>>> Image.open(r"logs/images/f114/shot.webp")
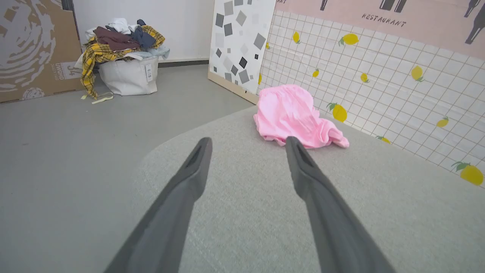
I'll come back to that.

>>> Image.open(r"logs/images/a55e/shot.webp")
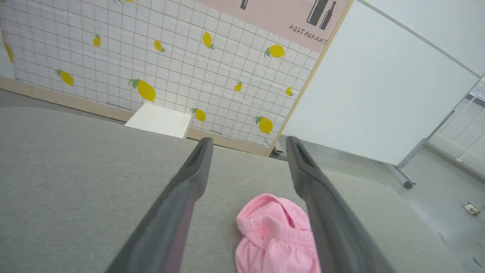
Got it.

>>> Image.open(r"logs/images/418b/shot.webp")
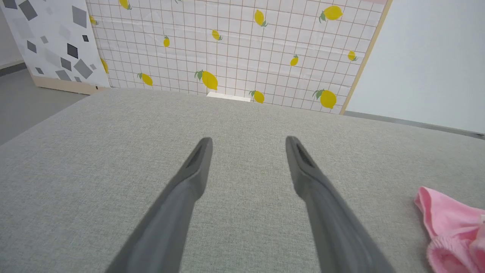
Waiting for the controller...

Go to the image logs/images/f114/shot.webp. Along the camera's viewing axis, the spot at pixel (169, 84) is 138.6 centimeters out.
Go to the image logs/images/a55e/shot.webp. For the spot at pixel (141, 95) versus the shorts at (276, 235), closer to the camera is the shorts at (276, 235).
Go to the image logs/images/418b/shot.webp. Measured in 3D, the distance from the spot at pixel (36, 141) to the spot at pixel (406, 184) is 52.7 centimeters.
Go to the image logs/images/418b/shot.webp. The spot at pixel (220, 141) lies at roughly 27.9 centimeters from the camera.
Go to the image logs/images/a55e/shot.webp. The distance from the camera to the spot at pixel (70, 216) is 21.4 centimeters.
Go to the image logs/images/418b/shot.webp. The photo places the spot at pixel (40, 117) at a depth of 82.5 centimeters.
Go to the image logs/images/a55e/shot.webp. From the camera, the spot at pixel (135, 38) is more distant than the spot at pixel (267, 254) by 45.4 centimeters.
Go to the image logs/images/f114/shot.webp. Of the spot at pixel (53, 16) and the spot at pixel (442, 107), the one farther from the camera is the spot at pixel (53, 16).
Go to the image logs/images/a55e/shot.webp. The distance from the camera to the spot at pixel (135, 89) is 78.1 centimeters.
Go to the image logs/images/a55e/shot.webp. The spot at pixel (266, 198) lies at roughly 29.0 centimeters from the camera.
